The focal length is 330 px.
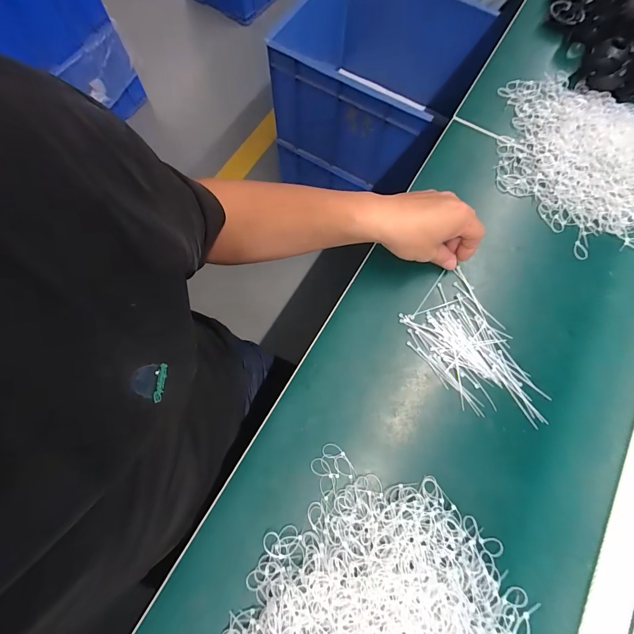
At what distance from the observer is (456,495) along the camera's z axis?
327mm

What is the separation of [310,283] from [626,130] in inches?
31.21

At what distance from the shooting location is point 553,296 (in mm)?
398

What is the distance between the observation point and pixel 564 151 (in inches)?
17.86

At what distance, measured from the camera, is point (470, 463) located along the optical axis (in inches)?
13.31

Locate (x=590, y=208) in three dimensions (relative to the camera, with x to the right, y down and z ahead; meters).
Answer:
(0.357, -0.141, 0.432)

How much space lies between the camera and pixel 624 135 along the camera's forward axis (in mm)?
451

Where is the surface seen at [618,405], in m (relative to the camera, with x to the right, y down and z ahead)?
(0.318, 0.094, 0.348)

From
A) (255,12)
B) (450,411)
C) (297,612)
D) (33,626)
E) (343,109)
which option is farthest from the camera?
(255,12)

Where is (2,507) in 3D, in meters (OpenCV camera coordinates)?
(-0.153, 0.093, 0.161)

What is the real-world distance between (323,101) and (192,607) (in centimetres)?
95.6

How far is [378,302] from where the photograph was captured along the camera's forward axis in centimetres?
39.0

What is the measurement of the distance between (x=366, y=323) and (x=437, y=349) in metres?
0.085

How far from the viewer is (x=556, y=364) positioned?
36.6 cm

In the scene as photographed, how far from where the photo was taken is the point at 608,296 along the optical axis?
0.398m

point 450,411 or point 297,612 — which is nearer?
point 297,612

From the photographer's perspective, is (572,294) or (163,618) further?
(572,294)

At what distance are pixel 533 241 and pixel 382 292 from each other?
0.703 ft

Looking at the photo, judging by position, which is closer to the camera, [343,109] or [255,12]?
[343,109]

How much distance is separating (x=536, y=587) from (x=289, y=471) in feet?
0.818

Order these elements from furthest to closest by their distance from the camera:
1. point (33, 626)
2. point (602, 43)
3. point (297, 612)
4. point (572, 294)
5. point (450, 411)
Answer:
point (602, 43) → point (572, 294) → point (450, 411) → point (297, 612) → point (33, 626)

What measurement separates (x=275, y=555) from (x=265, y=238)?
31.0 centimetres

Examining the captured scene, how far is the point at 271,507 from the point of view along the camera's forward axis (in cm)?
32.2
